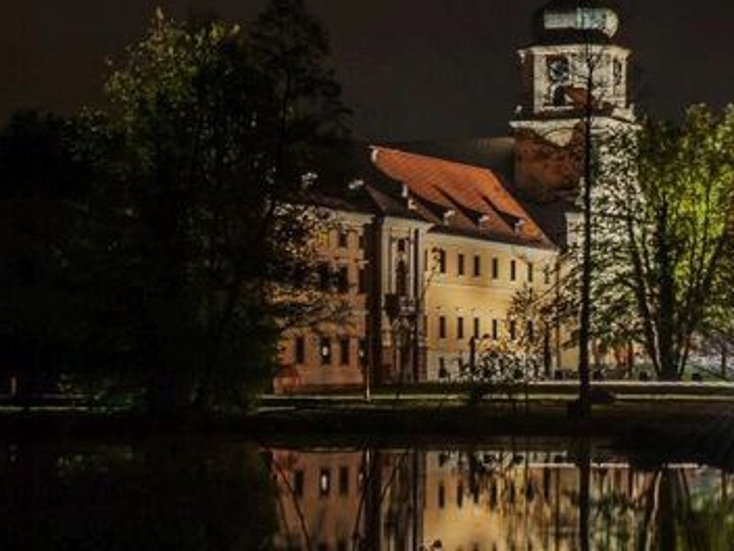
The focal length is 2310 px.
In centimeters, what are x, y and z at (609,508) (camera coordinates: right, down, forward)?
(309, 296, 2980)

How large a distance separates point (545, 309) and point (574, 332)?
3.91ft

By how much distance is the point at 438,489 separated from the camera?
34.2 m

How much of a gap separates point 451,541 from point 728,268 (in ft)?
185

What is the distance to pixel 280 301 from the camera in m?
55.6

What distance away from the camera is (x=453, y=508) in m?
30.3

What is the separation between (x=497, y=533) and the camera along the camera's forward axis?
26034mm

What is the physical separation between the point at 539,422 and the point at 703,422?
401 cm

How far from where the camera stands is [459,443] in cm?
4922

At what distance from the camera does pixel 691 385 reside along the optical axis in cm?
7542

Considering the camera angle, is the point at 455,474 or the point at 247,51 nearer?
the point at 455,474

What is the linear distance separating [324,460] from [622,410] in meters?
22.2

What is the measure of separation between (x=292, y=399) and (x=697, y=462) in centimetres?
2854

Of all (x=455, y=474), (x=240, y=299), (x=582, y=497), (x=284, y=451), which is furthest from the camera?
(x=240, y=299)

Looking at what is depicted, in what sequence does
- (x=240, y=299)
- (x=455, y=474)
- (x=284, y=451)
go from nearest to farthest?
(x=455, y=474) → (x=284, y=451) → (x=240, y=299)

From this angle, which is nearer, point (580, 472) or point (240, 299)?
point (580, 472)

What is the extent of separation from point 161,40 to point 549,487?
2484 cm

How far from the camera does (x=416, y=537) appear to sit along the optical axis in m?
25.7

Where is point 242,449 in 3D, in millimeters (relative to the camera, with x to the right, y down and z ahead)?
(-2362, 3316, 44029)

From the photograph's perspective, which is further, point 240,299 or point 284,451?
point 240,299

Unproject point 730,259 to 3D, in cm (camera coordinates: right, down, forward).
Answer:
(1250, -55, 8050)

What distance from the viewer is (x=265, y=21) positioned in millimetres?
55708

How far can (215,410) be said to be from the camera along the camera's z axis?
53038 mm
